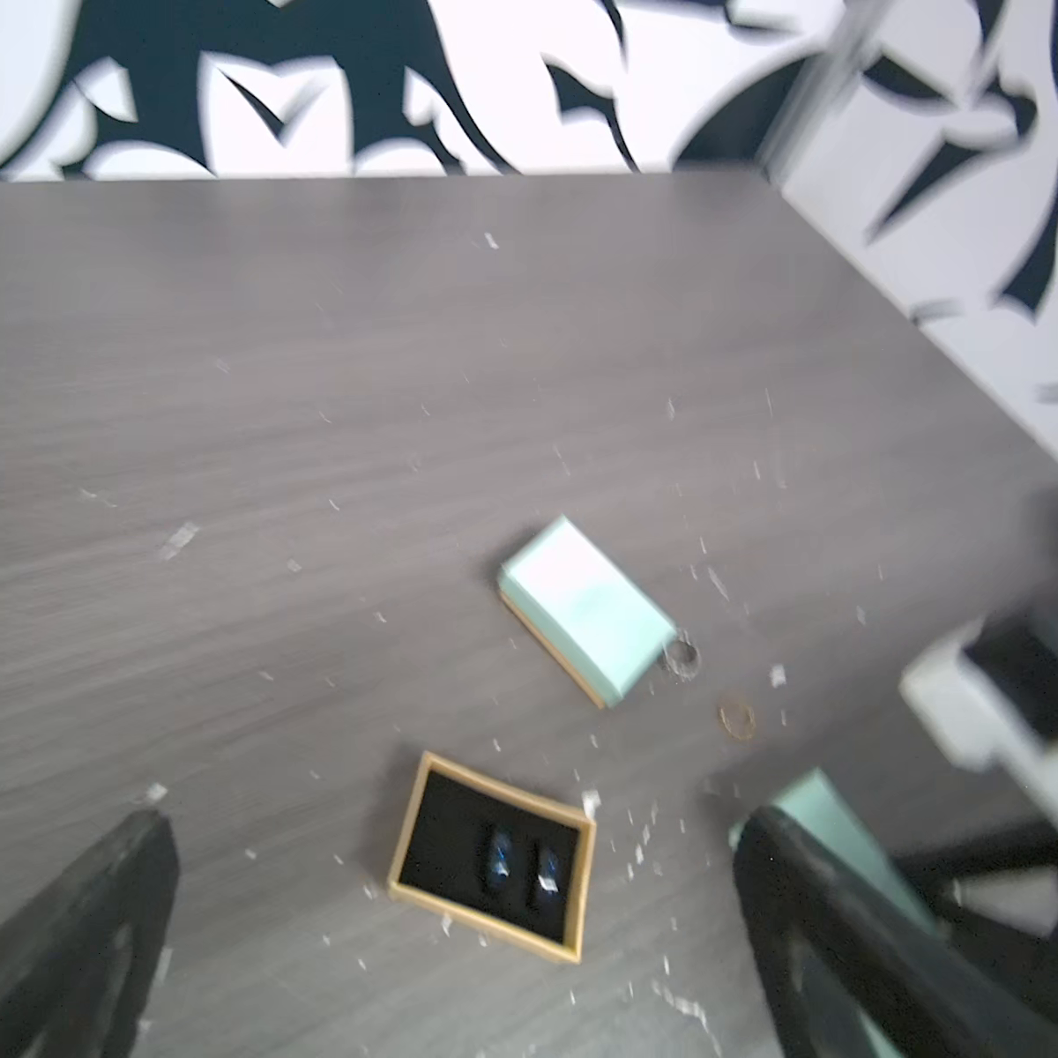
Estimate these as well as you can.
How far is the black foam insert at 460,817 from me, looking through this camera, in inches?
9.8 inches

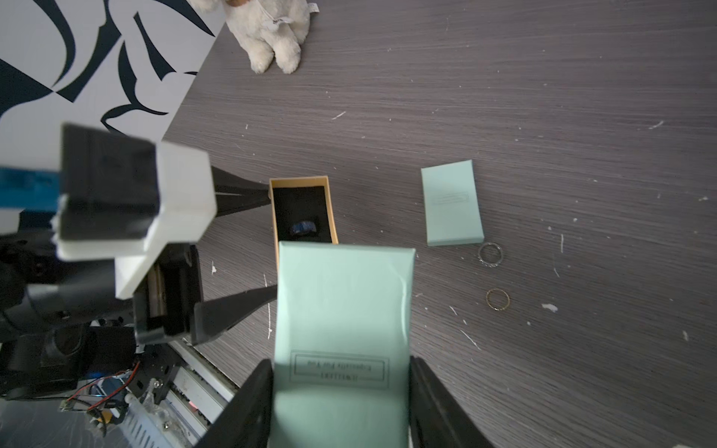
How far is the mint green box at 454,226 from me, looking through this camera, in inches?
9.7 inches

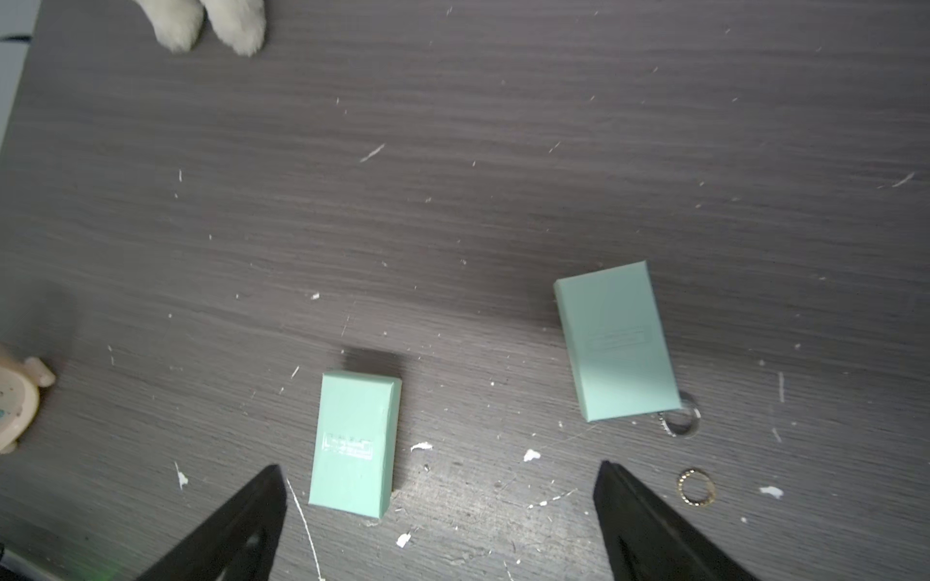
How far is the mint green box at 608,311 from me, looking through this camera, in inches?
7.6 inches

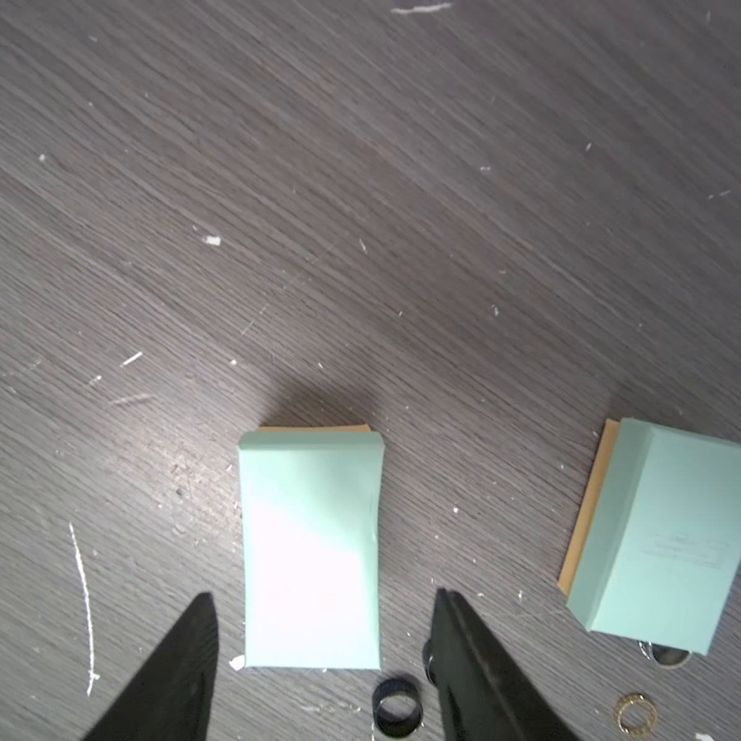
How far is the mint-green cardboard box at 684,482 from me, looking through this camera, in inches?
6.1 inches

